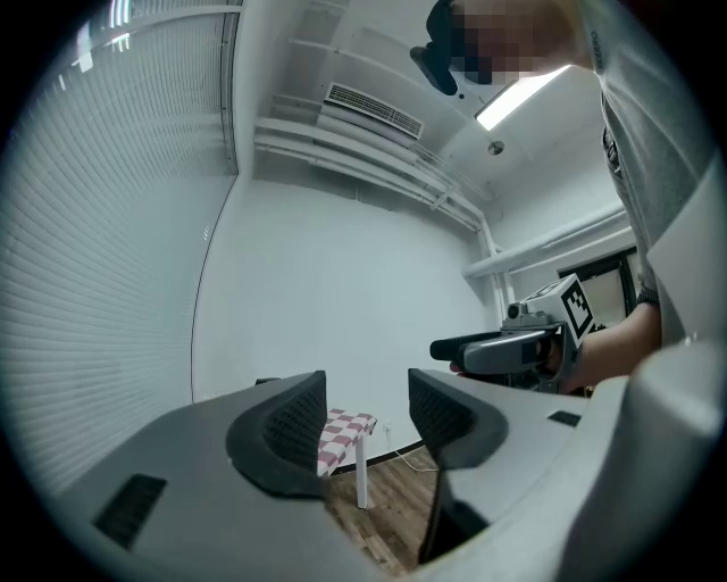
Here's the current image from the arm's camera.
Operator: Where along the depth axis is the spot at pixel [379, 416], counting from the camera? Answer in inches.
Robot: Somewhere near 49.6 inches.
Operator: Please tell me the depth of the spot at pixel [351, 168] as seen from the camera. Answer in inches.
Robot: Somewhere near 56.2 inches.
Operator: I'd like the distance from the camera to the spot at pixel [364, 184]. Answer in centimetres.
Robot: Its depth is about 184.1 centimetres.
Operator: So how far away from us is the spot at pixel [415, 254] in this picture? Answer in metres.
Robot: Around 1.902 metres.
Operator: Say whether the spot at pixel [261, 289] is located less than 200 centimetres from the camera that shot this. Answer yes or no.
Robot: yes
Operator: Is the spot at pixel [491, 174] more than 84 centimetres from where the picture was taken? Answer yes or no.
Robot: yes
